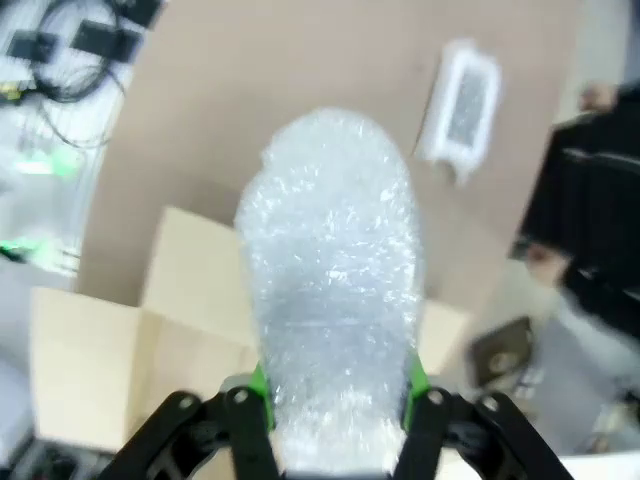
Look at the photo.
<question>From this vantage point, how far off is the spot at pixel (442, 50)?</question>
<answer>The camera is 43.2 centimeters from the spot at pixel (442, 50).</answer>
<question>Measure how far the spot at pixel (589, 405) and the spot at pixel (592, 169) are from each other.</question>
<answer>208.1 centimeters</answer>
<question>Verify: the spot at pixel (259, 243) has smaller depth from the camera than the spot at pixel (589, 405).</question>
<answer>yep</answer>
